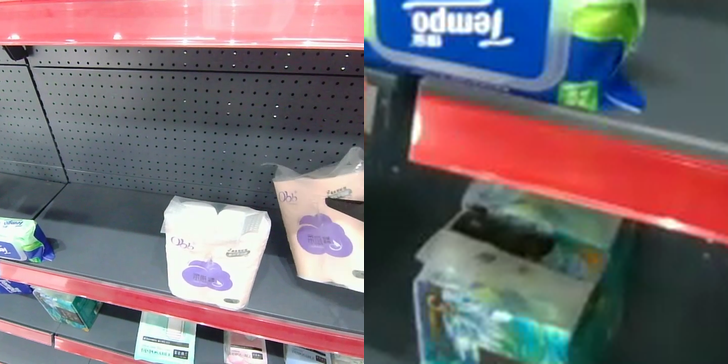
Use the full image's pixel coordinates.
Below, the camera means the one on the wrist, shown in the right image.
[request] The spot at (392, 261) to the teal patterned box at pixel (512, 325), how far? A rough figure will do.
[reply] Roughly 28 centimetres
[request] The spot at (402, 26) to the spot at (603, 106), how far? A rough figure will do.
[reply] Roughly 12 centimetres
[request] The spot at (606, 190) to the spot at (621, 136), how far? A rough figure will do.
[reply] Roughly 3 centimetres
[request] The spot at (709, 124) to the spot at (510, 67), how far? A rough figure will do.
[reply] Roughly 11 centimetres
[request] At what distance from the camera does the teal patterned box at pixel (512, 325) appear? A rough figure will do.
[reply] Roughly 59 centimetres
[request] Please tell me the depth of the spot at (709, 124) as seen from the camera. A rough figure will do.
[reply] Roughly 44 centimetres
